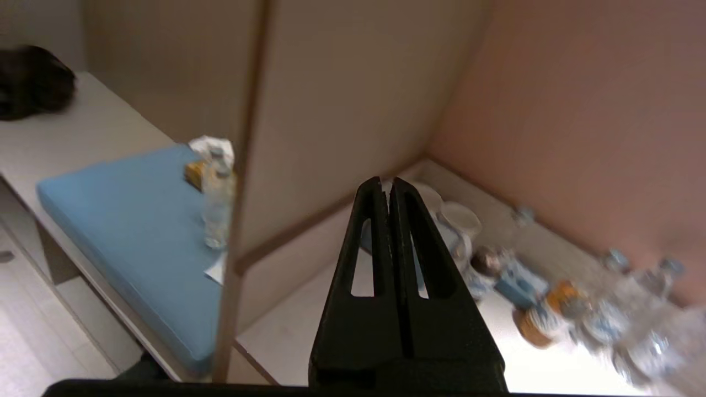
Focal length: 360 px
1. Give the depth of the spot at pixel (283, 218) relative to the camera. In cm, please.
48.7 centimetres
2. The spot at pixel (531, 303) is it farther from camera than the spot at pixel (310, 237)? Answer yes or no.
yes
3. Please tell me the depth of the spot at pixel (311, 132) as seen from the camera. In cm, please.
42.7 centimetres
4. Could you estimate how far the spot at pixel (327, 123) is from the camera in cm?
44.4 centimetres
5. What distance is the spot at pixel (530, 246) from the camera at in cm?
75.2 centimetres
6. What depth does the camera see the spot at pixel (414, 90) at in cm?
58.8 centimetres
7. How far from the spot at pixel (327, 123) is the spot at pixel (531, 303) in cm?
57.0 centimetres
